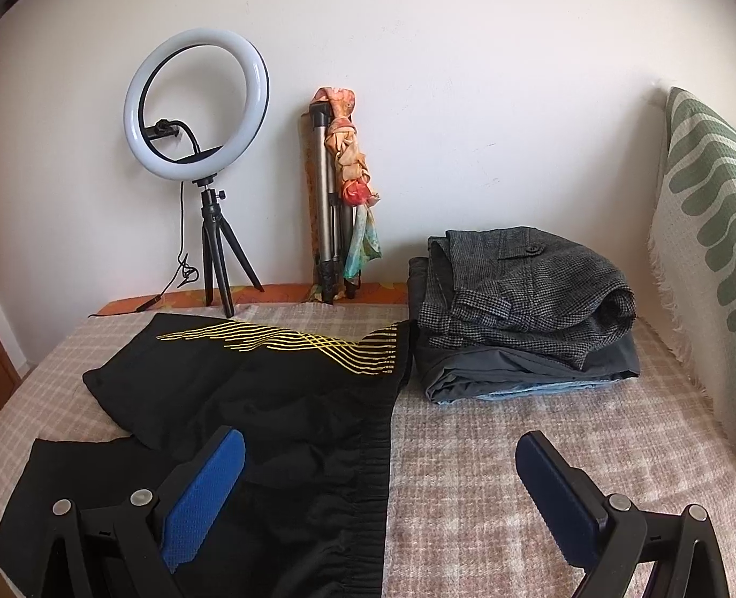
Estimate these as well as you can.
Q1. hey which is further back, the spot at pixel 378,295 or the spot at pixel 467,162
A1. spot at pixel 378,295

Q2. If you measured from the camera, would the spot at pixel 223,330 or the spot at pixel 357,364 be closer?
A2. spot at pixel 357,364

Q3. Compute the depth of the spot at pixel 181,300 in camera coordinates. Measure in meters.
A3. 0.591

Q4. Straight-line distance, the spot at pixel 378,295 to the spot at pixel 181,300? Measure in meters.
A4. 0.399

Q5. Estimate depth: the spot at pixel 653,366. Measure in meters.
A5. 0.308

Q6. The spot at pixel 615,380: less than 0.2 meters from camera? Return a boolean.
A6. False

